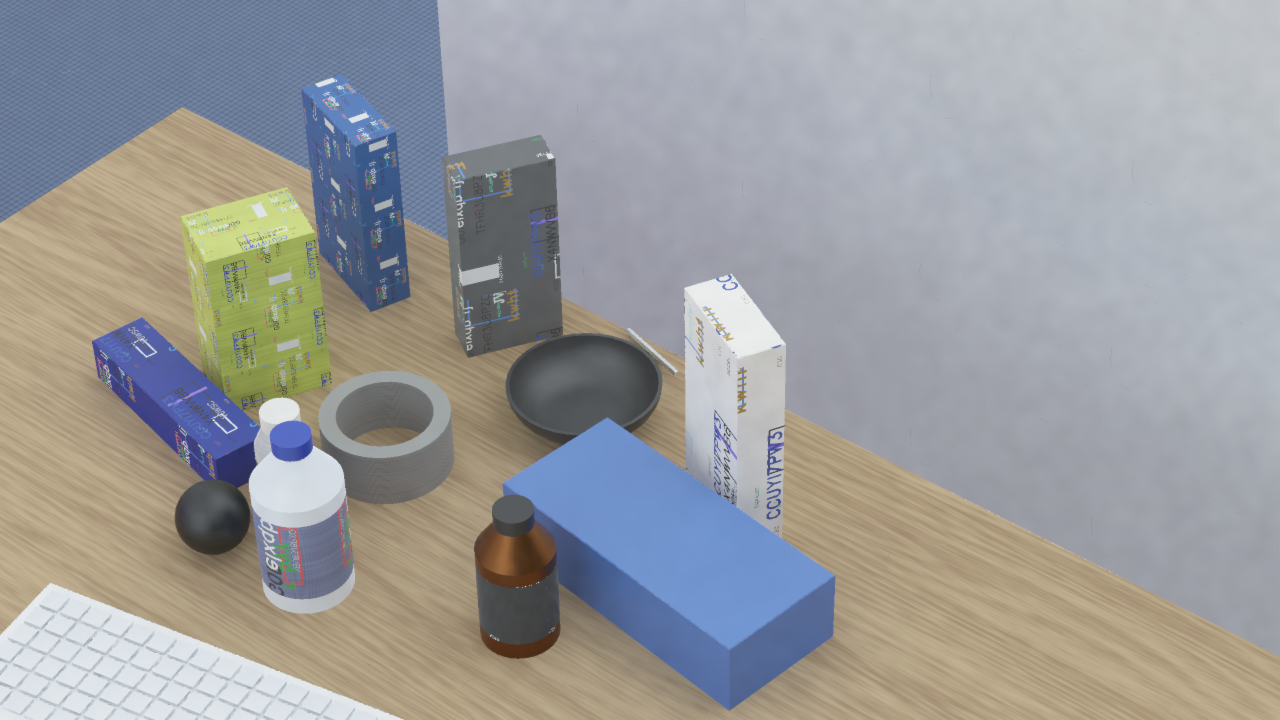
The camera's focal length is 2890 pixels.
From the camera, how far is the box at pixel (x=178, y=402), in m? Leave out the unit.
=> 2.26
Along the viewing direction, how far away is the spot at (x=314, y=102), in m? Leave out the unit.
=> 2.34
Does the camera see the spot at (x=41, y=21) from a shorter distance than the spot at (x=157, y=401)? Yes or no?
=> No.
